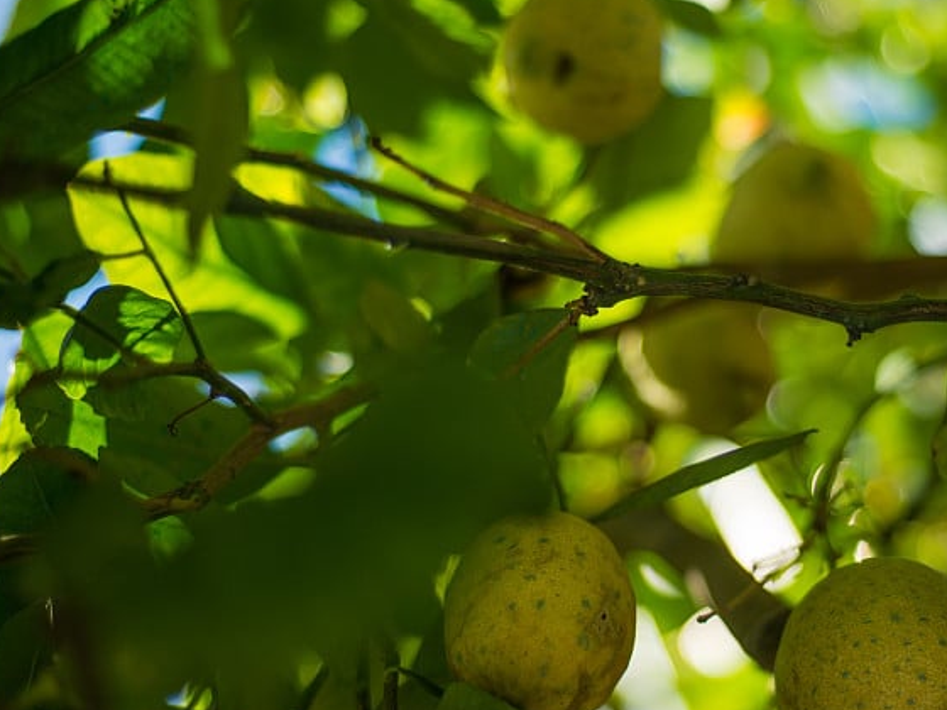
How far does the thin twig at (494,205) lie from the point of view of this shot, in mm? 591 mm
